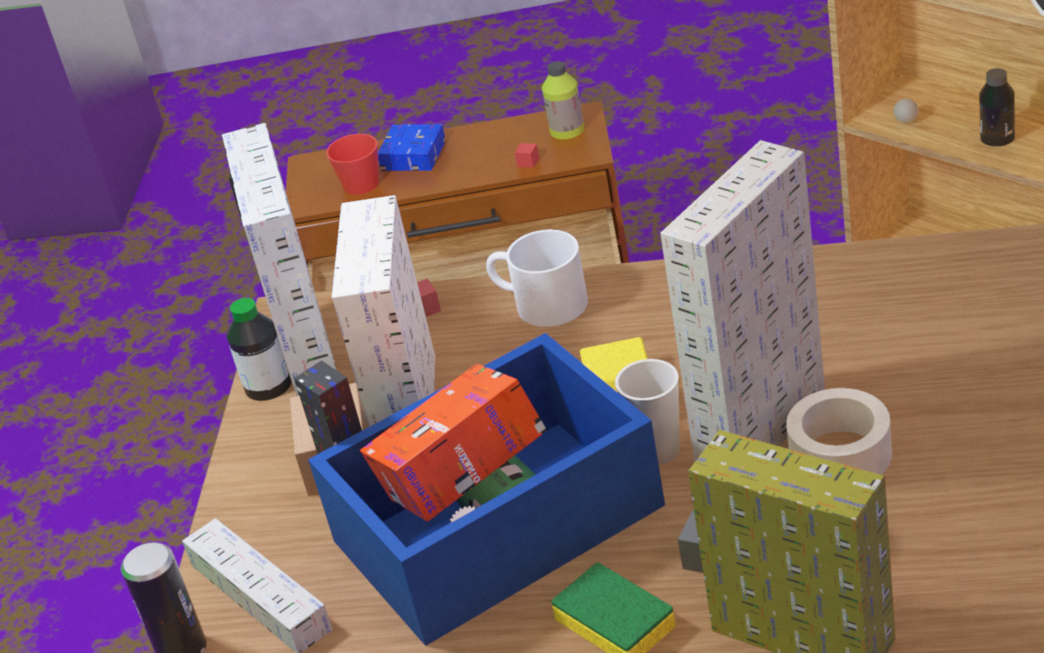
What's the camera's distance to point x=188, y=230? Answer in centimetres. 404 centimetres
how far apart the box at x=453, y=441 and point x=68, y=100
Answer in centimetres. 226 centimetres
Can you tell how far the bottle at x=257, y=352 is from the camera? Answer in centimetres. 221 centimetres
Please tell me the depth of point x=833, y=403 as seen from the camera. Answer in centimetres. 202 centimetres
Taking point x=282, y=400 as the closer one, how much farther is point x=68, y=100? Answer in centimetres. 165 centimetres
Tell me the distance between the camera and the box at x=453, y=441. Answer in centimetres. 189 centimetres
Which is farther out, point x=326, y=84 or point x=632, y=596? point x=326, y=84
